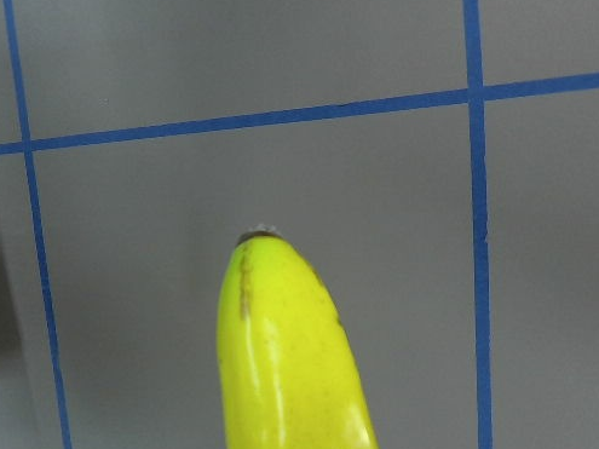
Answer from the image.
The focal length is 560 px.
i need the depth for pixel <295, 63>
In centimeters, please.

43.8cm

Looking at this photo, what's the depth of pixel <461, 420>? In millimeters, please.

434mm

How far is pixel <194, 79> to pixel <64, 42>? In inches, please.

5.3in

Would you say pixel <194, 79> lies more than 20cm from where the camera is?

yes

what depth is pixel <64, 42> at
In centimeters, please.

49.6cm

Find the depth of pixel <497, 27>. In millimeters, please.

394mm

